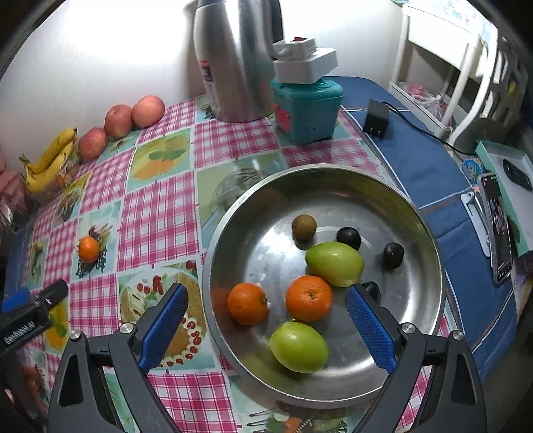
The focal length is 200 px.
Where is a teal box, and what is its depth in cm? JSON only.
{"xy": [307, 111], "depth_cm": 21.6}
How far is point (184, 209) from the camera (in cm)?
23.6
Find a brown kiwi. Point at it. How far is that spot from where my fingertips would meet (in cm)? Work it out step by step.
Where the fingertips would meet: pixel (267, 285), depth ≈ 12.9 cm
Brown kiwi: pixel (304, 226), depth ≈ 19.1 cm
Ahead = object depth − fingertip depth = 19.1 − 12.9 = 6.2 cm
Right of the fingertips ≈ 3.5 cm
Down from the fingertips ≈ -3.8 cm
Distance = √(ahead² + right² + down²) = √(6.2² + 3.5² + (-3.8)²) = 8.1 cm
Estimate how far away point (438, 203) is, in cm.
21.3
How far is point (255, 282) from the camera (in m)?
0.192
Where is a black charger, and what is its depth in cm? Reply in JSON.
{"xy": [376, 120], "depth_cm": 24.9}
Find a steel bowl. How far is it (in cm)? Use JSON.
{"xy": [423, 233], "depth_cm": 16.9}
